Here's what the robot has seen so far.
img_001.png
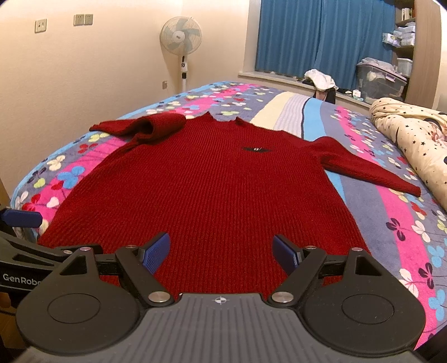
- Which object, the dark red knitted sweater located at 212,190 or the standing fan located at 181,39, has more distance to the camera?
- The standing fan is more distant.
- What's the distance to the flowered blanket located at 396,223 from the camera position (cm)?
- Its depth is about 33.4 cm.
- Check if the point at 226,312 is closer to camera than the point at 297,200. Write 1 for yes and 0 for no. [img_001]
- 1
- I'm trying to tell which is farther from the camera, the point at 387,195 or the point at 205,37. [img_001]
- It's the point at 205,37.
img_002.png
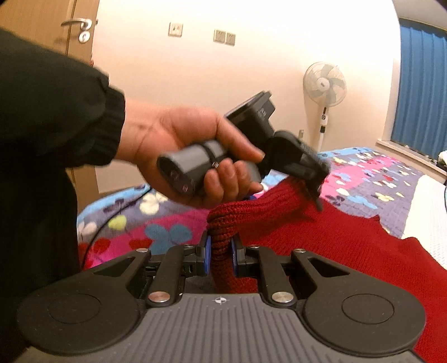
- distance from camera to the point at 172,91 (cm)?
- The depth is 115.8 cm.
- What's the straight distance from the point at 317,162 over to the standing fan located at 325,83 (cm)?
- Looks like 184.0 cm.
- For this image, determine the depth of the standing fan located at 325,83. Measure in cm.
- 158.0 cm, roughly.
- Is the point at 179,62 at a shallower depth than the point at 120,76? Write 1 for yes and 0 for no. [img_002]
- 0
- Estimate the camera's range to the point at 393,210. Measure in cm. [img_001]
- It's 37.3 cm away.
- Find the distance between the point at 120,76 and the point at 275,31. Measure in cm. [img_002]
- Just about 126.7 cm.
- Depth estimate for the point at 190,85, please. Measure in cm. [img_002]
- It's roughly 120.2 cm from the lens.
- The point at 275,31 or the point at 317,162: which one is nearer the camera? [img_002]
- the point at 317,162
